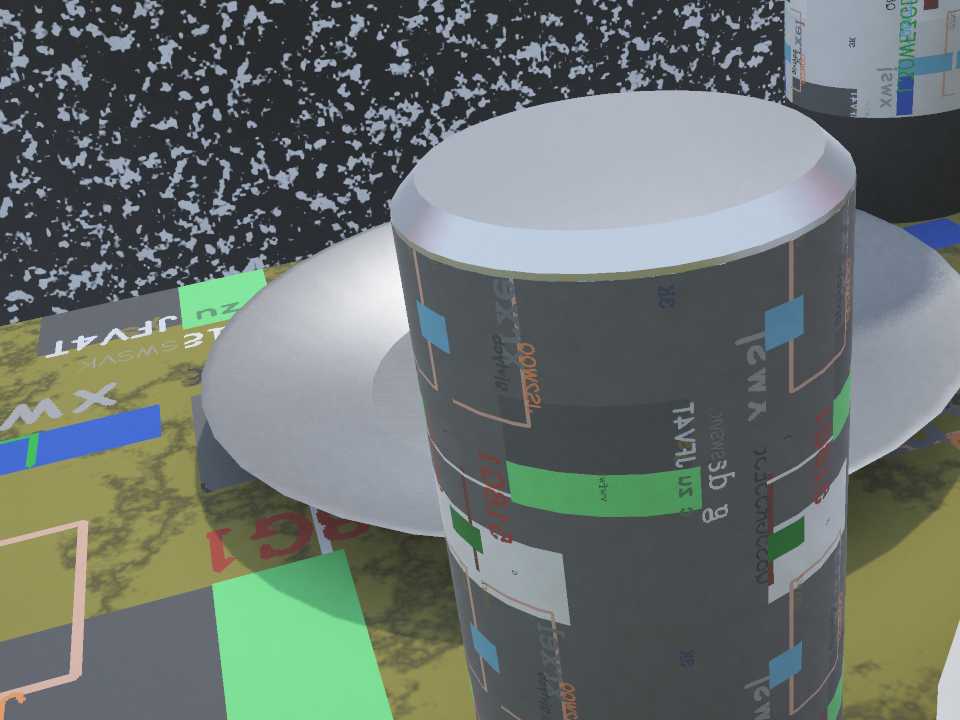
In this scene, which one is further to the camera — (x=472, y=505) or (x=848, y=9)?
(x=848, y=9)

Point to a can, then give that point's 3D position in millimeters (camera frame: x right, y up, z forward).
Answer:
(639, 402), at (20, -5, 150)

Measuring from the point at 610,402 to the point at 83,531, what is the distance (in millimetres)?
214

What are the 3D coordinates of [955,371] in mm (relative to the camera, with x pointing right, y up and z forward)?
(120, -3, 296)

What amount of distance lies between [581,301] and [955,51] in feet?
1.029

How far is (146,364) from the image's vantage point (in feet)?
1.330

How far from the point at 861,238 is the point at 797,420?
24.0 cm

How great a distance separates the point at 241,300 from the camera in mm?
443

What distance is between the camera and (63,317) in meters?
0.450

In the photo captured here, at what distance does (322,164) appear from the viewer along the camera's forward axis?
744 mm

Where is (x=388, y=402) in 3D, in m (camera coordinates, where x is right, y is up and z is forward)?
(-0.027, -0.013, 0.353)

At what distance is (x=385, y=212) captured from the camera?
2.524 feet

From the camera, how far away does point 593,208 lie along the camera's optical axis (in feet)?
0.491

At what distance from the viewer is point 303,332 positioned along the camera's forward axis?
38.1cm

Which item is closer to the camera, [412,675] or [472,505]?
[472,505]

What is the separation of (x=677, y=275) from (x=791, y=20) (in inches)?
12.60

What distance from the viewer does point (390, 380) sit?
36.5 cm

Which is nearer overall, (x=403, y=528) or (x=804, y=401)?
(x=804, y=401)
